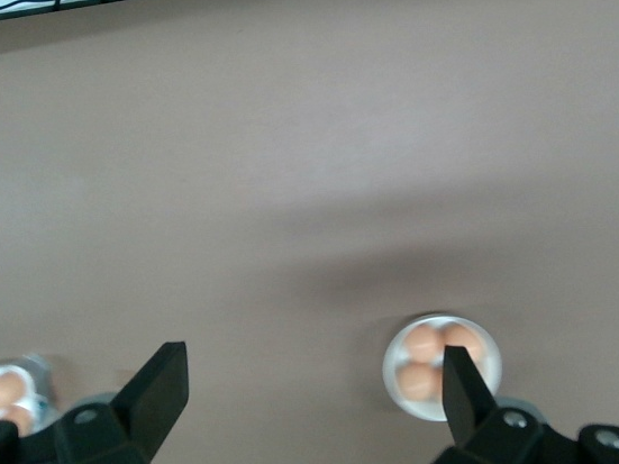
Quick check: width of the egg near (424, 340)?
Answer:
4.2 centimetres
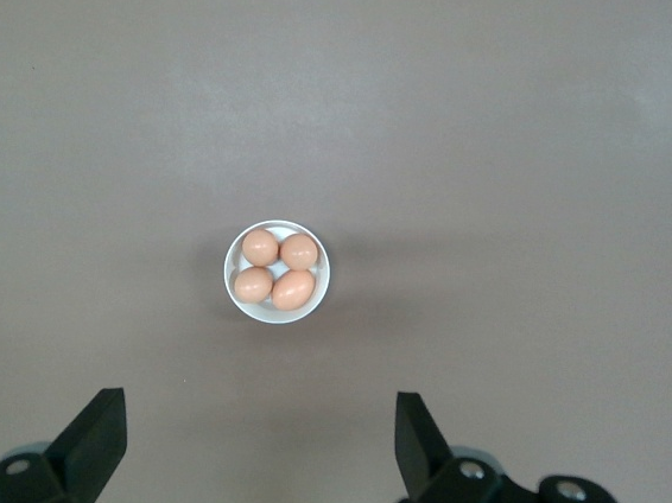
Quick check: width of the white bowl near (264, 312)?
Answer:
12.1 centimetres
